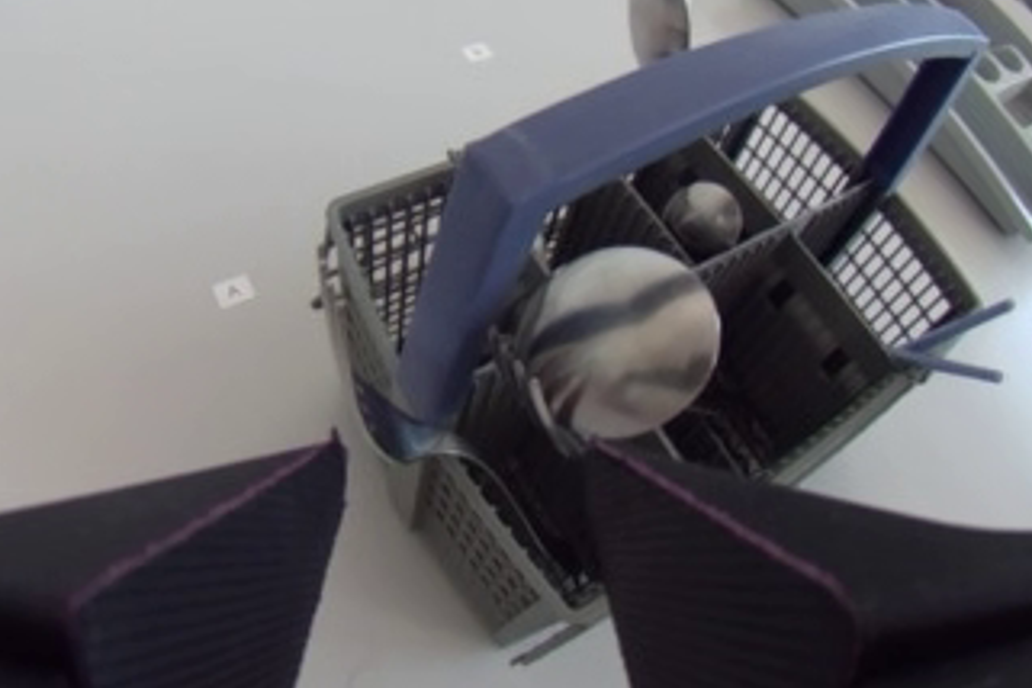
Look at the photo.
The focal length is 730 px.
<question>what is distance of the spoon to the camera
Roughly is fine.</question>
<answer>~158 millimeters</answer>
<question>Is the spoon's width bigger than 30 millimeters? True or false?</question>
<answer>True</answer>
